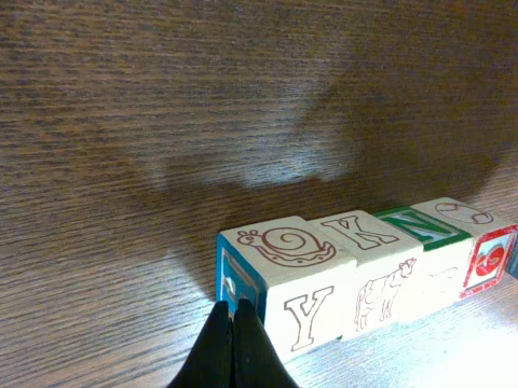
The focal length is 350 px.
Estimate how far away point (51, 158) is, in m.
0.083
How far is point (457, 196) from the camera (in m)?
0.168
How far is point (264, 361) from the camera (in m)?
0.064
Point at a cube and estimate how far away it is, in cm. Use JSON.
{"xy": [284, 267], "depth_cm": 9.3}
